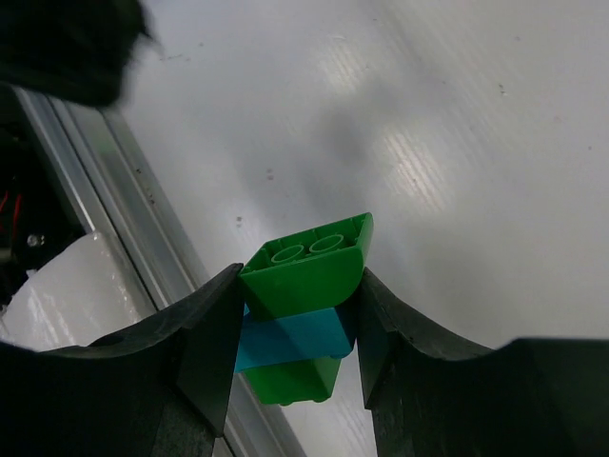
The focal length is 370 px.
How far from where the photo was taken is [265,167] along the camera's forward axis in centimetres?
27.3

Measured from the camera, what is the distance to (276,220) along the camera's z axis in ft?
0.888

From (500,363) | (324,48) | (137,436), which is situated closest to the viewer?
(500,363)

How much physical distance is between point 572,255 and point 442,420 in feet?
0.697

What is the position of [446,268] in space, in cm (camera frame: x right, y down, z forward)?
(8.6, 2.8, 23.8)

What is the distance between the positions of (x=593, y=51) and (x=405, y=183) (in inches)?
5.11

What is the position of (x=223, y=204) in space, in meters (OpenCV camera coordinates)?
(-0.068, -0.016, 0.283)

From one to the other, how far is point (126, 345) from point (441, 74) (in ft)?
0.782

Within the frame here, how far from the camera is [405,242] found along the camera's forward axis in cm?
24.5

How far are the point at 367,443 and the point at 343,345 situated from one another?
0.535 feet

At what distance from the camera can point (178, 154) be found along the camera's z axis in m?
0.294

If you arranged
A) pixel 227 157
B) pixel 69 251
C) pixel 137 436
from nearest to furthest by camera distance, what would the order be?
pixel 137 436
pixel 227 157
pixel 69 251

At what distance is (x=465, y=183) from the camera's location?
23.5 centimetres

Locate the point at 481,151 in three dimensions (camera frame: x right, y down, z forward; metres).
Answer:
(0.105, -0.046, 0.233)

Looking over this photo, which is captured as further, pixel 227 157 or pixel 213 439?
pixel 227 157

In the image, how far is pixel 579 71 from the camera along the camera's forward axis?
218 millimetres

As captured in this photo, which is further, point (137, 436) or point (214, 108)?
point (214, 108)

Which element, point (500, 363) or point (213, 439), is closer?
point (500, 363)

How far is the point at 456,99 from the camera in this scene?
0.776ft

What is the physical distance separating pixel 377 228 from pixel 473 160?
0.074 meters

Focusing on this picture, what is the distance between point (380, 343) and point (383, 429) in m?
0.019

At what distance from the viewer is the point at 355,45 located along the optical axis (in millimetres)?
254

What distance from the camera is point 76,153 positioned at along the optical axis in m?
0.328
